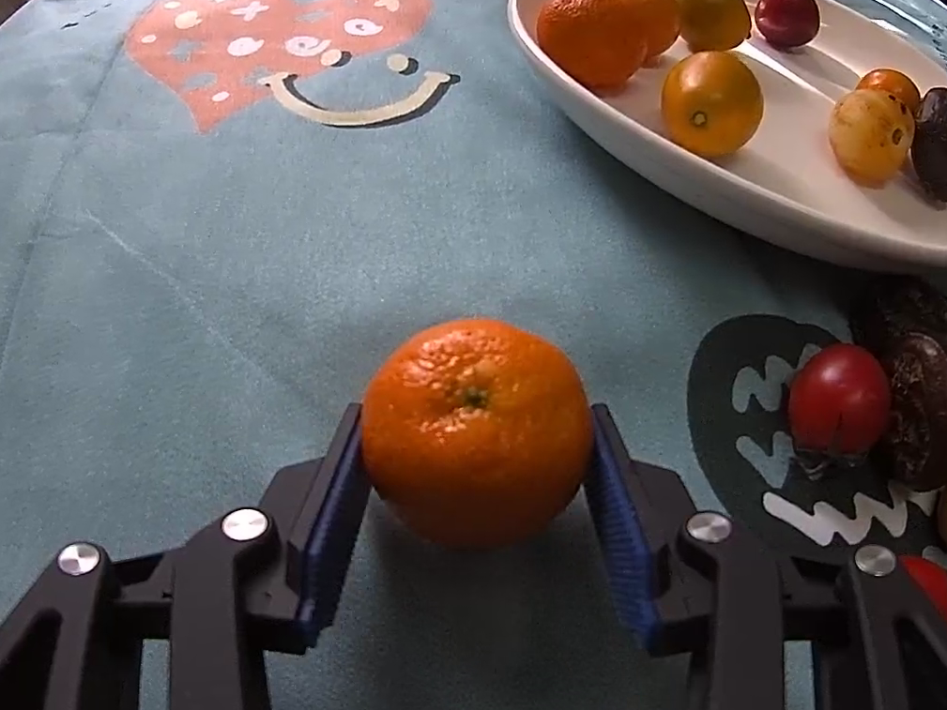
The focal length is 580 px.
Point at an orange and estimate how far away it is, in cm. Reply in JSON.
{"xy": [477, 434], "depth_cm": 9.3}
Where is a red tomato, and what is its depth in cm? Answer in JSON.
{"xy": [837, 396], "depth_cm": 12.0}
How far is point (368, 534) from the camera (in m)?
0.116
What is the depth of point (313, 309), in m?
0.152
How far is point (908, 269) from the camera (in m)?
0.144
